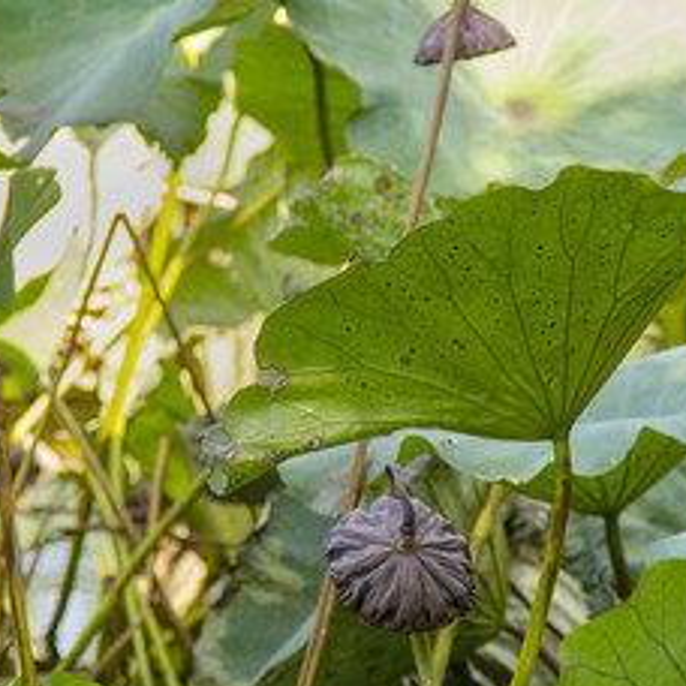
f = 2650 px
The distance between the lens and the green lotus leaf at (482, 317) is 154 cm.
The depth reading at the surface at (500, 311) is 154 cm.
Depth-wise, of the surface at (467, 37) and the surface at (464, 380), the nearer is the surface at (464, 380).
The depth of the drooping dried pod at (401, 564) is 158 cm.
